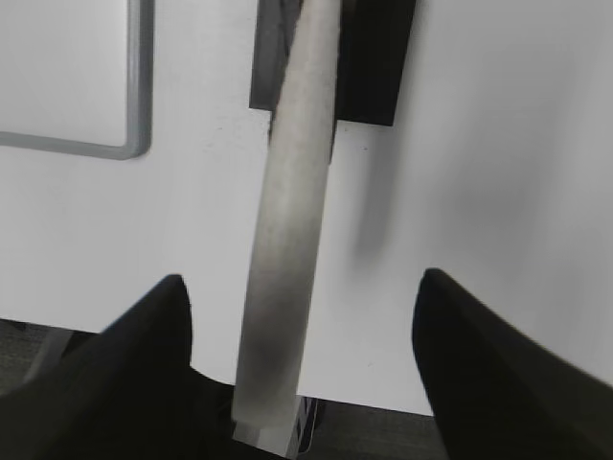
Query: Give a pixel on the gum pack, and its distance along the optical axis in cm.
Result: Not in view
